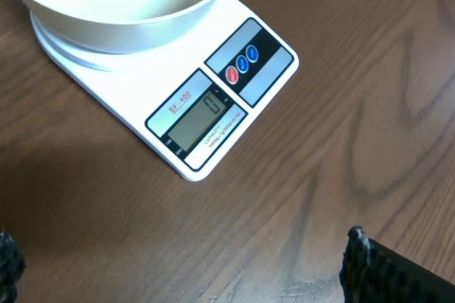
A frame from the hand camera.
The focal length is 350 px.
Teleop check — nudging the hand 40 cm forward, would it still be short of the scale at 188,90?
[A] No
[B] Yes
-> A
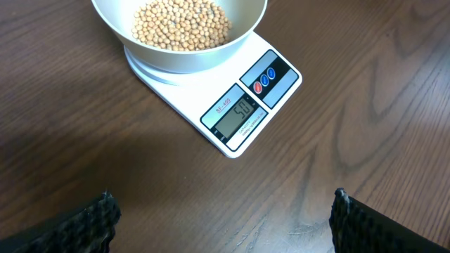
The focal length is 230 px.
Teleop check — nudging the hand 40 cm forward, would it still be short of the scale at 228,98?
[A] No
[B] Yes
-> A
